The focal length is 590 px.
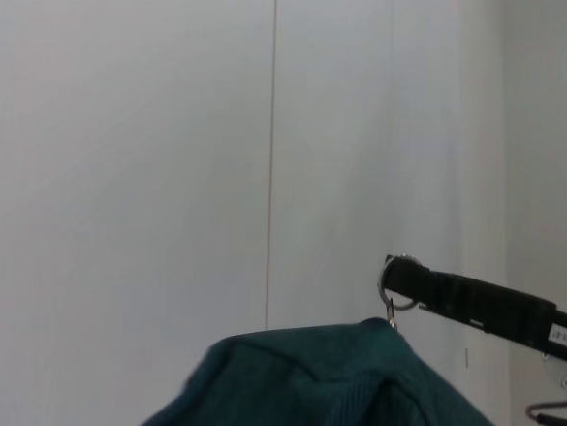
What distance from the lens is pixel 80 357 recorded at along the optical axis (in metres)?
0.486

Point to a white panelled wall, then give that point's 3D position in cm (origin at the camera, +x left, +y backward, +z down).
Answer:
[160,169], at (11.9, -57.0, -4.2)

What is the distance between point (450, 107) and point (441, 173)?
0.534 feet

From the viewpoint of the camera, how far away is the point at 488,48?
1544mm

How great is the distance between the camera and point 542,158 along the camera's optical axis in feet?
5.071

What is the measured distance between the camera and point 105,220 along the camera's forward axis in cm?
51.3

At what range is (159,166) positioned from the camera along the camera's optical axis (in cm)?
56.9

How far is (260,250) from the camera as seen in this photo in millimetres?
694

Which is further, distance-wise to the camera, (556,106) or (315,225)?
(556,106)

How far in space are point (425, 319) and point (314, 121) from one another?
47.9 centimetres

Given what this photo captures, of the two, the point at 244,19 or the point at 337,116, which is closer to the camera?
the point at 244,19

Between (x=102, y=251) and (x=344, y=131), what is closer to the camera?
(x=102, y=251)

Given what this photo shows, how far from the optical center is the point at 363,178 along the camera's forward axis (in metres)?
0.924

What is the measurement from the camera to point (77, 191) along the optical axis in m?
0.491

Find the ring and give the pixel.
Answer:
(389, 304)

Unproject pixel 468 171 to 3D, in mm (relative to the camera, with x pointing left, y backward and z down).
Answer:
(-421, -1361, -95)

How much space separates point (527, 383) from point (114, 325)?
1.265 metres

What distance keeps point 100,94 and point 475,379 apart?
3.574ft

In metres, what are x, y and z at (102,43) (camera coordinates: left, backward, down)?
(0.160, -0.521, -0.150)
